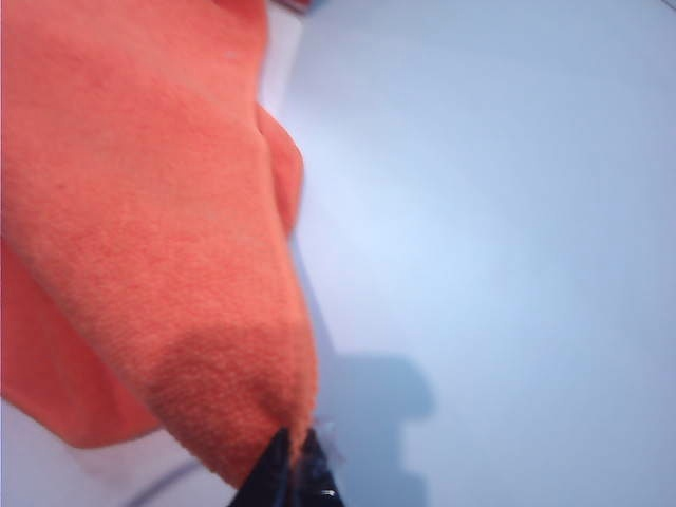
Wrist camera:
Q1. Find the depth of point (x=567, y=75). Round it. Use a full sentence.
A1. In camera coordinates, point (x=567, y=75) has a depth of 31 cm.

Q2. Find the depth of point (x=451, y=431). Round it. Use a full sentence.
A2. In camera coordinates, point (x=451, y=431) has a depth of 23 cm.

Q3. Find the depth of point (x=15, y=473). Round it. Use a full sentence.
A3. In camera coordinates, point (x=15, y=473) has a depth of 19 cm.

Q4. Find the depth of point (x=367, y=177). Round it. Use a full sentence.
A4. In camera coordinates, point (x=367, y=177) has a depth of 26 cm.

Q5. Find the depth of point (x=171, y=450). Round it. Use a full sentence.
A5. In camera coordinates, point (x=171, y=450) has a depth of 20 cm.

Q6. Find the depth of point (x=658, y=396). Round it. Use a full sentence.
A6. In camera coordinates, point (x=658, y=396) has a depth of 26 cm.

